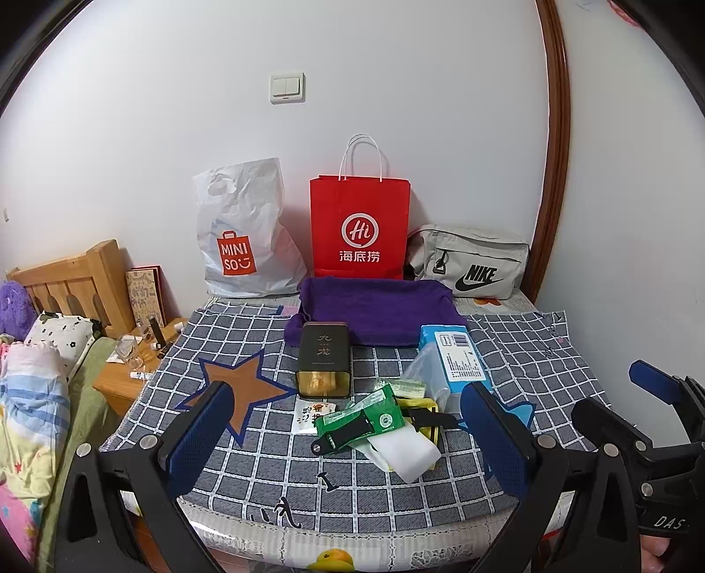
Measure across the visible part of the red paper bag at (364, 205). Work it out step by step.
True span ≈ 22.5 cm
Opposite edges: (310, 205), (409, 206)
Apparent span = √((409 − 310)² + (206 − 205)²) = 99 px
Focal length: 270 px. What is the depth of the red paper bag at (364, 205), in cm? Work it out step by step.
Depth = focal length × true span / apparent span = 270 × 22.5 / 99 = 61.4 cm
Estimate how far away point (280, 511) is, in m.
0.238
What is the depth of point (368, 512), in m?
0.248
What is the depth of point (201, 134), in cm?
55.6
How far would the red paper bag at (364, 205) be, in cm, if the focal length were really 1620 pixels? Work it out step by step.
Depth = focal length × true span / apparent span = 1620 × 22.5 / 99 = 368.2 cm
